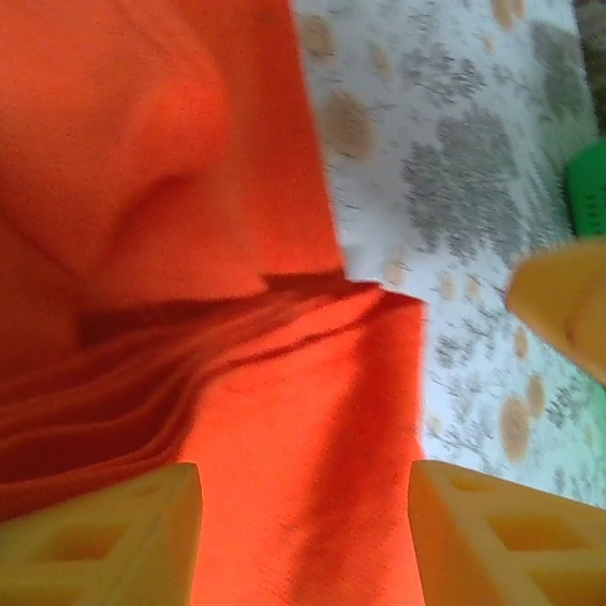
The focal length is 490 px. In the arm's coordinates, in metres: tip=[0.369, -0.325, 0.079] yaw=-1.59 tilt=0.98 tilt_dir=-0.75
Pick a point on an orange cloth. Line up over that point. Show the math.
Orange cloth: at (100, 160)
Where the gripper would land: (154, 462)
Gap right in the image ≈ -0.032 m
Gap up in the image ≈ 0.067 m
Image right, in the arm's axes = (cos(yaw), sin(yaw)) = (cos(-1.59), sin(-1.59)) = (-0.019, -1.000)
Image up, in the arm's axes = (-sin(yaw), cos(yaw)) = (1.000, -0.019)
Move = gap right * image right + gap up * image up = -0.032 * (-0.019, -1.000) + 0.067 * (1.000, -0.019) = (0.068, 0.031) m
Target = tip + move = (0.369, -0.325) + (0.068, 0.031) = (0.437, -0.294) m
Distance to move = sqrt(0.068^2 + 0.031^2) = 0.075 m
Already lined up (within 0.02 m)? 0.075 >= 0.02, so no
